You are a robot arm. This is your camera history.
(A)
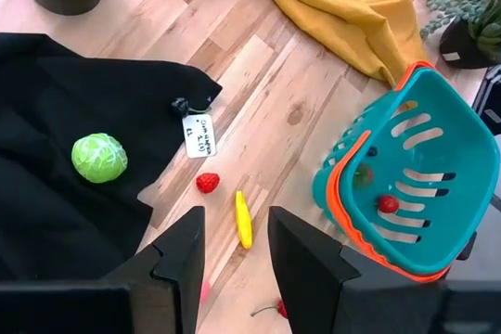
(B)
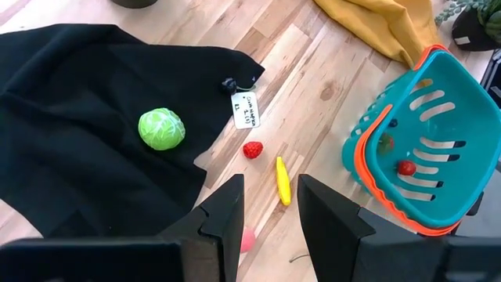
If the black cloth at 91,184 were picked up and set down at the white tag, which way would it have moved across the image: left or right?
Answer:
Right
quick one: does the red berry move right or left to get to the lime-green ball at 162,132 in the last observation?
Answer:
Left
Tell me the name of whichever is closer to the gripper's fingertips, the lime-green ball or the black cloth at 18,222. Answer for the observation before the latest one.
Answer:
The lime-green ball
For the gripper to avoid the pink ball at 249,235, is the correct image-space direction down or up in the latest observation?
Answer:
Up
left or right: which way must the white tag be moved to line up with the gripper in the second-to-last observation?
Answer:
Right
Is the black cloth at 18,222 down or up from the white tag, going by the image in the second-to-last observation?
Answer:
Down
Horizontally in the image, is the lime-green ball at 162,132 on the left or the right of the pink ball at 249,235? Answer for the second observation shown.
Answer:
Left
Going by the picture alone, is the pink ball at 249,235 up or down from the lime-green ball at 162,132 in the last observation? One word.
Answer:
Down
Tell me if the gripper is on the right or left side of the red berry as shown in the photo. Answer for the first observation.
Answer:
Right
